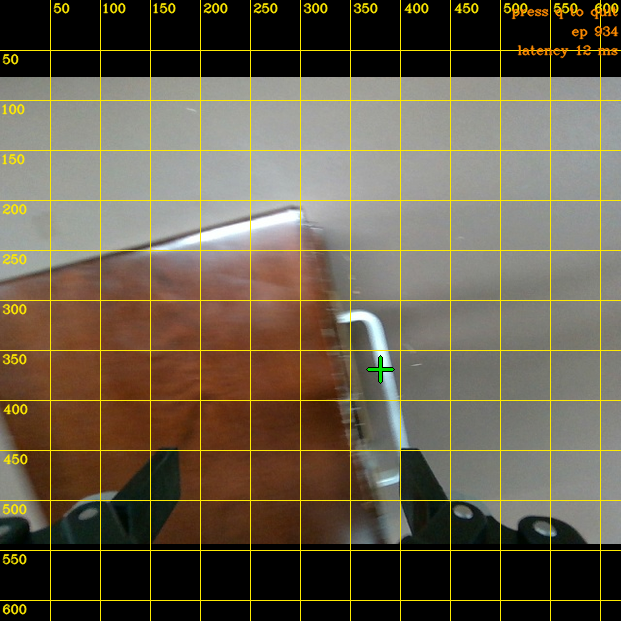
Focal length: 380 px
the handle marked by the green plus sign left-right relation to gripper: right
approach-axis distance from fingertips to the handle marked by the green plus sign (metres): 0.323
